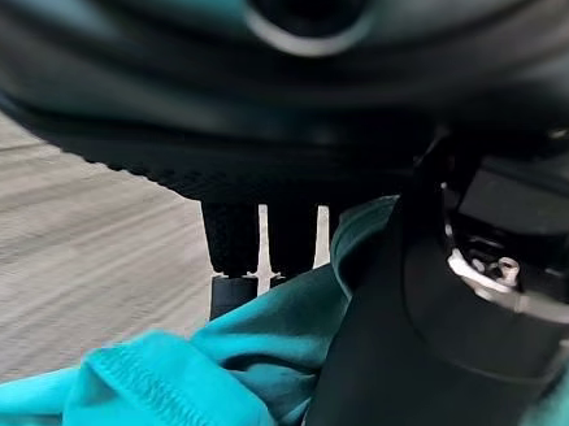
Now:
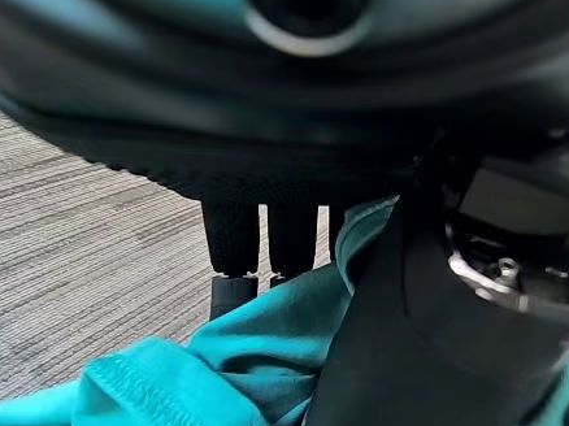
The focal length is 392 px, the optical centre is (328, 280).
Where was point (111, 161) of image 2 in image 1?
on the gripper
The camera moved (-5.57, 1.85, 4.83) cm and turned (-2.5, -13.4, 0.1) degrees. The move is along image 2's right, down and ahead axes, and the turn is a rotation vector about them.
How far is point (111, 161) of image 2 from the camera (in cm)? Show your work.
Match in image 1: it moves with the camera, so can't triangulate
Depth ≈ 6.0 cm
